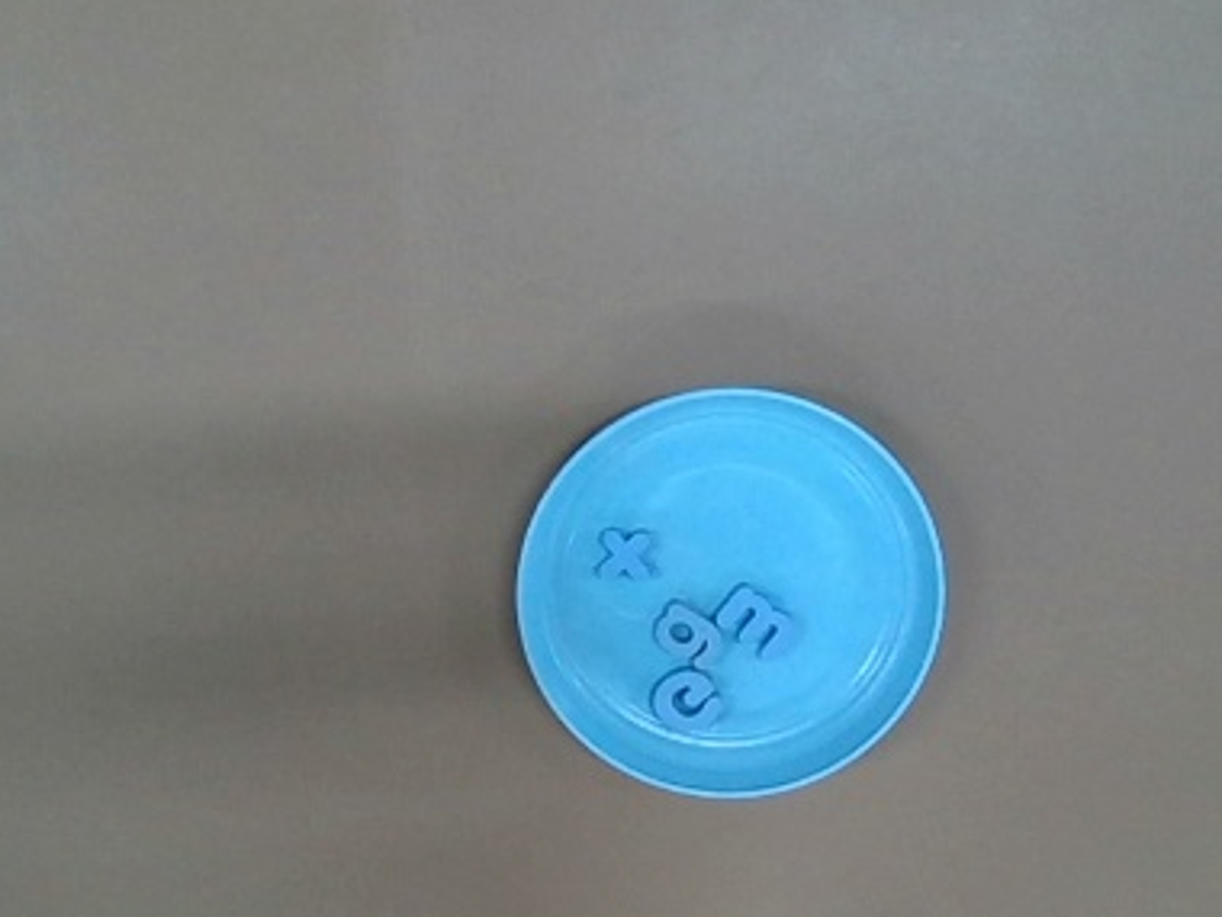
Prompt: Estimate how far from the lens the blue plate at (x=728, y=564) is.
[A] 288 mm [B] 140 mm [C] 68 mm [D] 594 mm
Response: [D] 594 mm

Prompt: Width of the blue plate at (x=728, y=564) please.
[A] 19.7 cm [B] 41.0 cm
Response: [A] 19.7 cm

